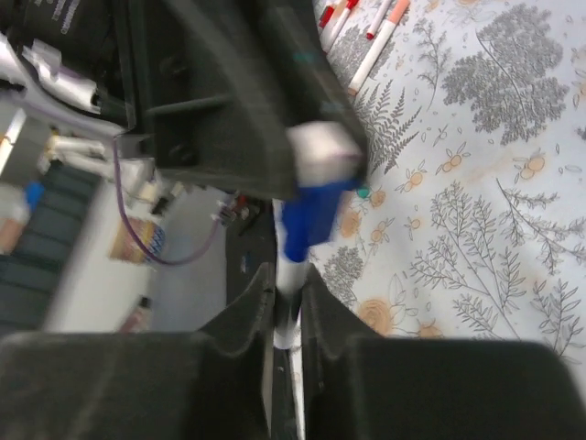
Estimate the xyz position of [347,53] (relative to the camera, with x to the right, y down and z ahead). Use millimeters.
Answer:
(75, -235, 495)

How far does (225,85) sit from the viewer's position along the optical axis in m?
0.092

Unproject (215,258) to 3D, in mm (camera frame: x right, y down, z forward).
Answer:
(-135, 61, 627)

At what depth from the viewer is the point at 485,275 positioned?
0.232 m

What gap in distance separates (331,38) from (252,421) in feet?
1.944

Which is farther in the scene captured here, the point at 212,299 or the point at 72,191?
the point at 72,191

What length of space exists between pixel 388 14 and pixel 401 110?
17.1 centimetres

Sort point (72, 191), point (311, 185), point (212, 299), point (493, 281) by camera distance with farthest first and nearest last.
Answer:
point (72, 191), point (212, 299), point (493, 281), point (311, 185)

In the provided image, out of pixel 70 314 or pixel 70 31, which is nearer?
pixel 70 31

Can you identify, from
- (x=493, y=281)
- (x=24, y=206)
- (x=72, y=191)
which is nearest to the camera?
(x=493, y=281)

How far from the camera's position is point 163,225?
1054 mm

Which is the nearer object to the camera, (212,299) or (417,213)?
(417,213)

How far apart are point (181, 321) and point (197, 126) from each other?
0.596 m

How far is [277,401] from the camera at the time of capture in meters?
0.357

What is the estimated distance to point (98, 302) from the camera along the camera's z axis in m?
2.250

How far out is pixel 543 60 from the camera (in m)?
0.251

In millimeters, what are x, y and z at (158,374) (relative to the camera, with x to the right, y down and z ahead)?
(-12, 14, 33)

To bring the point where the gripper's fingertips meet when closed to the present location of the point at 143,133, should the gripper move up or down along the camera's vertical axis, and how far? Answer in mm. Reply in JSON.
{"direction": "up", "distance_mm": 54}

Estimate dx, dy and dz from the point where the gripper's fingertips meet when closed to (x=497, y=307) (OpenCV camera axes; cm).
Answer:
(12.6, 3.2, 6.9)

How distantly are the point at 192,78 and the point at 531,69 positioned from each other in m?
0.253

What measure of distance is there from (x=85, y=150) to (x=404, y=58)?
1395 millimetres

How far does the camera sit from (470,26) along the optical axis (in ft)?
1.057

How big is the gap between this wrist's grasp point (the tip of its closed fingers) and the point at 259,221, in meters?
0.389

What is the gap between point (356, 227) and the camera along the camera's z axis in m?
0.352

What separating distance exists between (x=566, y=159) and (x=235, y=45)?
0.221m

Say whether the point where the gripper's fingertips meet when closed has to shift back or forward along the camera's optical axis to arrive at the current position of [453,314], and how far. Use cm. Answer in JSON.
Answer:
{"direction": "forward", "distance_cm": 9.0}

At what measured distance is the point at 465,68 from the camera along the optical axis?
0.308 meters
